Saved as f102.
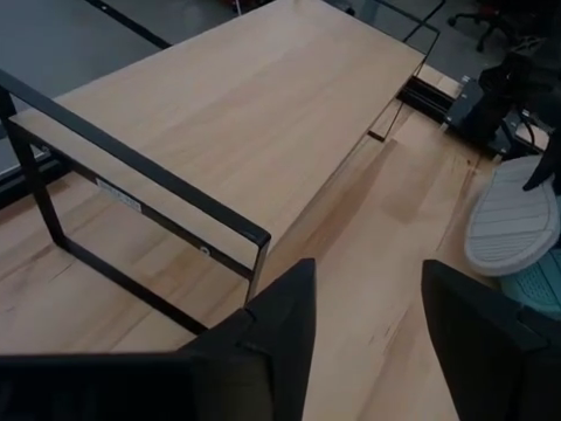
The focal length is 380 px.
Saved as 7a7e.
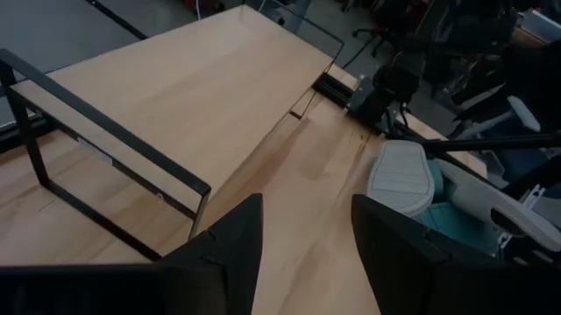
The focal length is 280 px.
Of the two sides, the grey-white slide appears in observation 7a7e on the right.
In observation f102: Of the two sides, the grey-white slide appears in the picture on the right.
